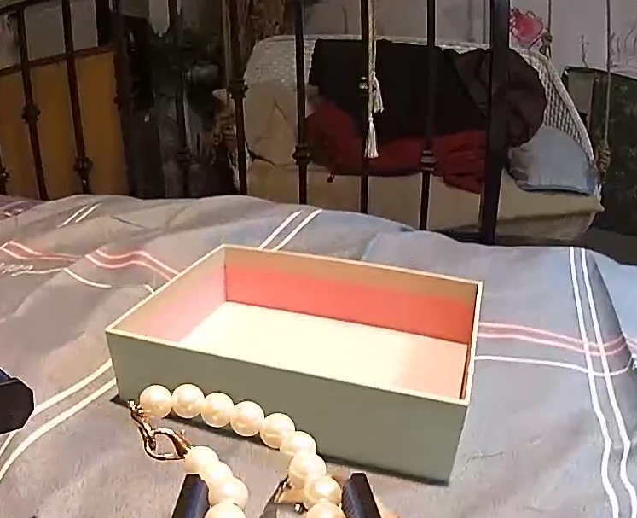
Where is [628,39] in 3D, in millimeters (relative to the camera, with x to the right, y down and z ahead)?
(1617, -1216, 2243)

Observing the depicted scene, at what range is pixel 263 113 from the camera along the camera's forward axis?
1625 mm

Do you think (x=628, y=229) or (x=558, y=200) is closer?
(x=558, y=200)

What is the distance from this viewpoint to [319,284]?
39.3cm

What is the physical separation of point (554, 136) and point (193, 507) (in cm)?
170.7

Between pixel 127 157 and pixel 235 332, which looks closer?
pixel 235 332

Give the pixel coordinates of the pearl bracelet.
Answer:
(266, 494)

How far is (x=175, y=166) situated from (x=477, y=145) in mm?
1323

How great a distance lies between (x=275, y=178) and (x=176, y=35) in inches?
45.85

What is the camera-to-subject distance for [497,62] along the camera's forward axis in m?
0.845

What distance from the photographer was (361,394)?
23.6 centimetres

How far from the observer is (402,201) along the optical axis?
142.8cm

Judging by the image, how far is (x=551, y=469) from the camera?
234mm

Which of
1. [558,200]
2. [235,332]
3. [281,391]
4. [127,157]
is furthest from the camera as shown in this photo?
[558,200]

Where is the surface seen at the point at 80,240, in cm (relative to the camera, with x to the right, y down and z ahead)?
(-26.0, -2.8, 53.9)

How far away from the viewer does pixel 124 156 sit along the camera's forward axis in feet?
3.270

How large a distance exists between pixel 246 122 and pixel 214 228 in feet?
3.853

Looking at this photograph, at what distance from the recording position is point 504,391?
311 millimetres
